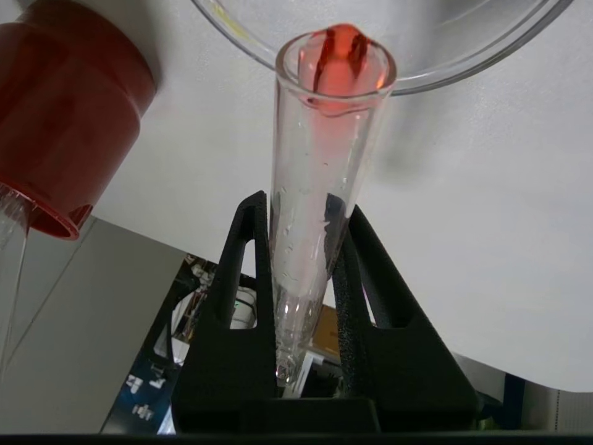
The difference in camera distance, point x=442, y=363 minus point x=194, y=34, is -9.4 cm.
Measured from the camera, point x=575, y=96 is 13.7 cm away.
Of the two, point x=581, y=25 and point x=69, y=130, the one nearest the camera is point x=581, y=25.
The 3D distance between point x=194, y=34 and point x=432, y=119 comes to 10.7 cm.
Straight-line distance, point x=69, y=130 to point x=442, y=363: 16.3 cm.
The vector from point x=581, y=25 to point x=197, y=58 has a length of 14.4 cm.
